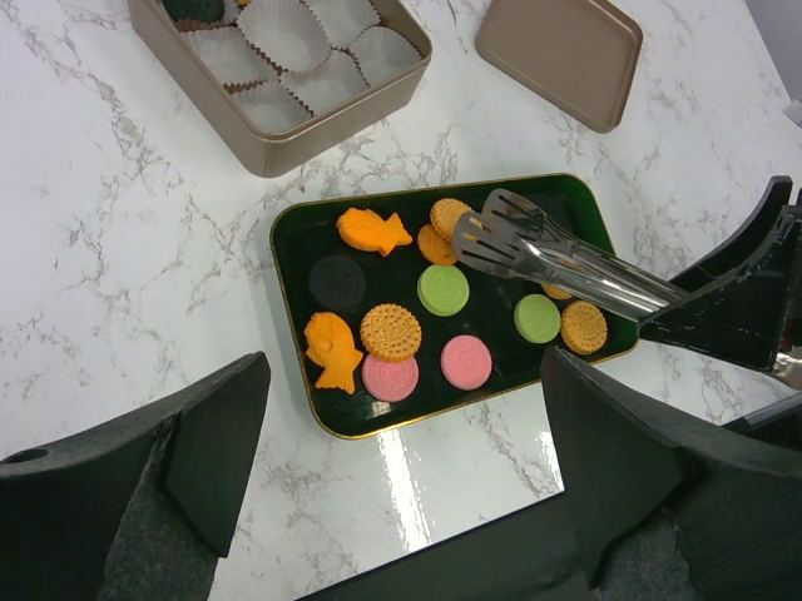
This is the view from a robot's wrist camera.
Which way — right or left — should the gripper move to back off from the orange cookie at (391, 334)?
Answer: right
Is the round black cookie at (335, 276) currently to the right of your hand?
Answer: No
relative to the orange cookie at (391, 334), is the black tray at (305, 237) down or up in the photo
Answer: up
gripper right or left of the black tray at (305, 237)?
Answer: right
